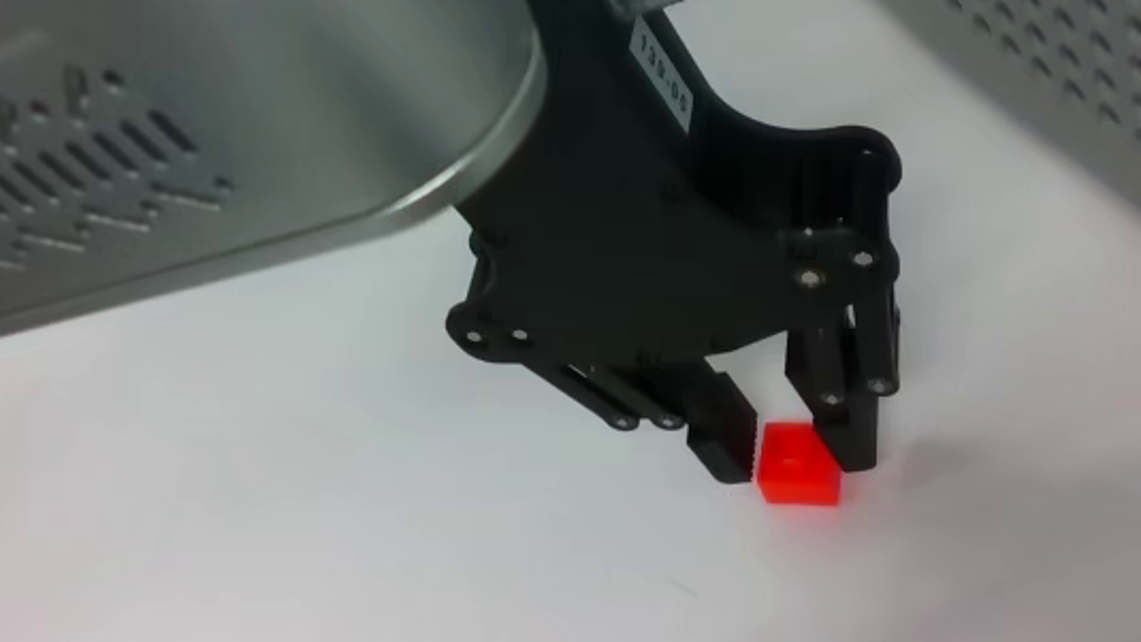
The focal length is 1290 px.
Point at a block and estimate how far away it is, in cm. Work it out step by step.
Location: (798, 466)
Opposite edges: (798, 423), (798, 504)
Size in the image = 504 - 423 = 81 px
True size: about 1.7 cm
Distance from the camera = focal length * true size / size in the image = 1290 * 1.7 / 81 = 27.1 cm
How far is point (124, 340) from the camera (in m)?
0.42
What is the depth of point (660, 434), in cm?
30.9
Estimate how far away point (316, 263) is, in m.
0.40
